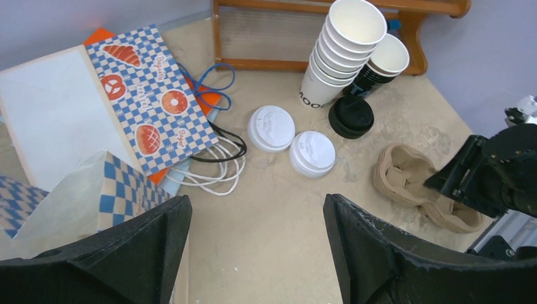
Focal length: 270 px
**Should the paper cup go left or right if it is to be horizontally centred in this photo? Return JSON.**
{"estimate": "left"}

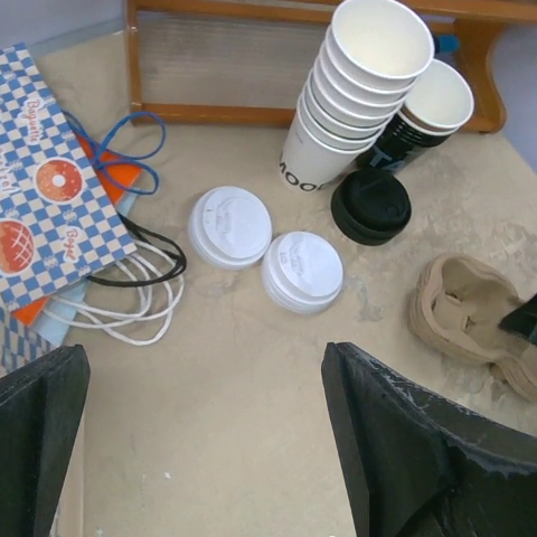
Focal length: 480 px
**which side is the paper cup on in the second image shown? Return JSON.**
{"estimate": "right"}

